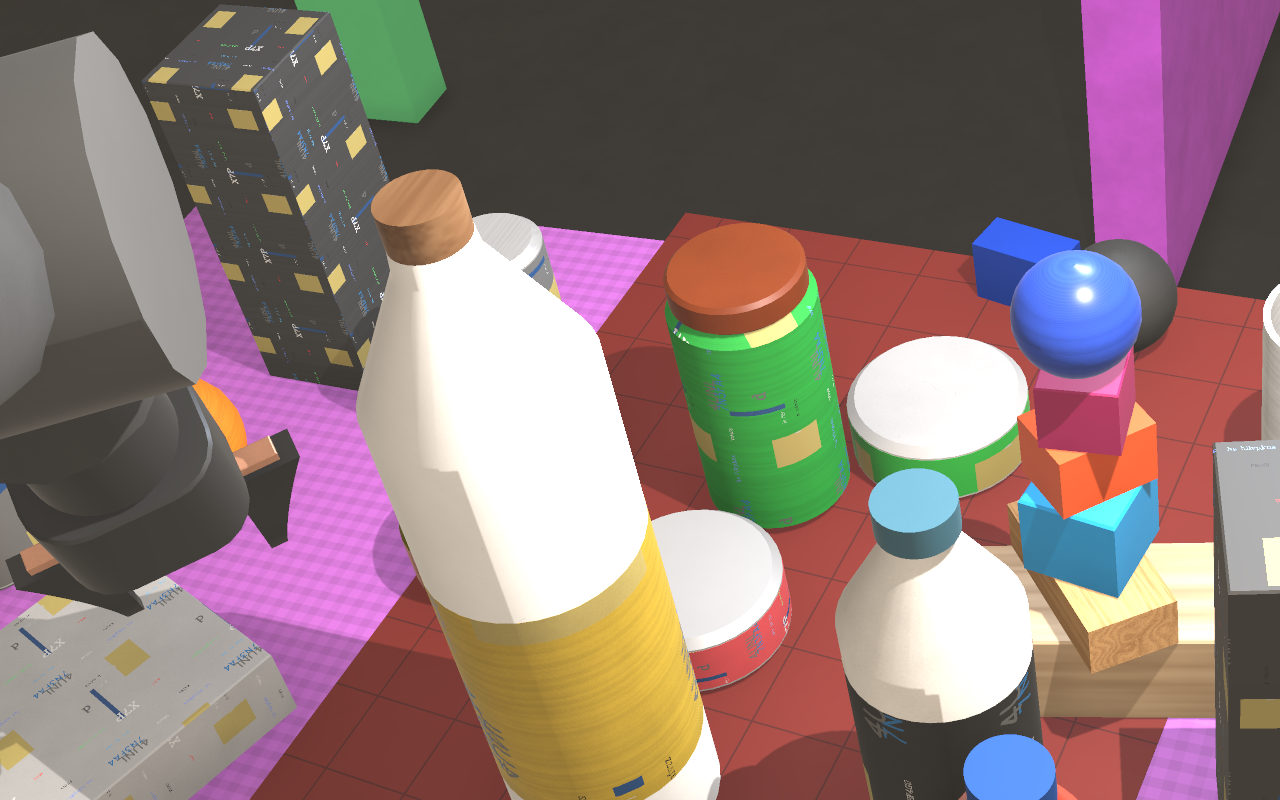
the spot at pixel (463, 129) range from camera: 2754 mm
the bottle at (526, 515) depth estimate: 651 mm
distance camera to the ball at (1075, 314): 664 mm
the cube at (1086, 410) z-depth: 694 mm
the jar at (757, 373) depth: 839 mm
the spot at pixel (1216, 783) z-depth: 760 mm
